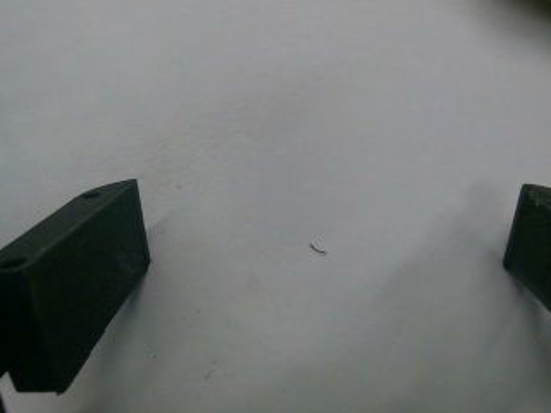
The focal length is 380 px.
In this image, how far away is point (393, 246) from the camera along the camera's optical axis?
0.318 feet

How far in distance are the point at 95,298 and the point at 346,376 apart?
5.6 cm

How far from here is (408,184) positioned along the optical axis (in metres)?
0.105

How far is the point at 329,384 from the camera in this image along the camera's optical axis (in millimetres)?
83

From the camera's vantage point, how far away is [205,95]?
0.400ft

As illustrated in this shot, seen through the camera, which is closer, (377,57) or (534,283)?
(534,283)

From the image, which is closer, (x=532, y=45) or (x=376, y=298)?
(x=376, y=298)

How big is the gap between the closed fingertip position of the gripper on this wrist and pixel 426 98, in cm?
4.9

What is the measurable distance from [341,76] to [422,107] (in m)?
0.028

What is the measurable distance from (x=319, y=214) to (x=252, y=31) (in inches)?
2.93

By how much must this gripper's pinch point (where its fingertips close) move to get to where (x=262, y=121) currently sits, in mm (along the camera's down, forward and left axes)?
(-28, 6, 22)

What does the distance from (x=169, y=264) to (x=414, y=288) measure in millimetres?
63

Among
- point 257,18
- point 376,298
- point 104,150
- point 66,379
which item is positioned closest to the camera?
point 66,379

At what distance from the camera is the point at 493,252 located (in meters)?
0.095

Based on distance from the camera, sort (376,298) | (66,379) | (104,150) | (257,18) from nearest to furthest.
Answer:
(66,379) < (376,298) < (104,150) < (257,18)

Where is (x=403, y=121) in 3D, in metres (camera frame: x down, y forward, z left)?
(-0.027, 0.115, -0.040)

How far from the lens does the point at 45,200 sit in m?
0.108

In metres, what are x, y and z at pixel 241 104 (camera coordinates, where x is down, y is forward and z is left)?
(-0.032, 0.120, 0.010)

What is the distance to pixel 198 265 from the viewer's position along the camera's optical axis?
97mm

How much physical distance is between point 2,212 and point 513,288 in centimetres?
13.7

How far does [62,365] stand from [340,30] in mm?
127

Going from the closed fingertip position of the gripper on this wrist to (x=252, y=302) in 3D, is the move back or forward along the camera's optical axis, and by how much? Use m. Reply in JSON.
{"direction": "back", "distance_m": 0.018}

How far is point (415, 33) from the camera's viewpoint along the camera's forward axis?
0.431 ft

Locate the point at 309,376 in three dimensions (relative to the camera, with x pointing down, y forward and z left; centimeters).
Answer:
(3.9, 8.5, -0.8)

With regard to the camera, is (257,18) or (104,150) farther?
(257,18)

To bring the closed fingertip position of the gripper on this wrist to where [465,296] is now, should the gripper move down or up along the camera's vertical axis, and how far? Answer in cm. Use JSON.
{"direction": "down", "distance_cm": 2.1}

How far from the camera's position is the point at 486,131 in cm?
11.2
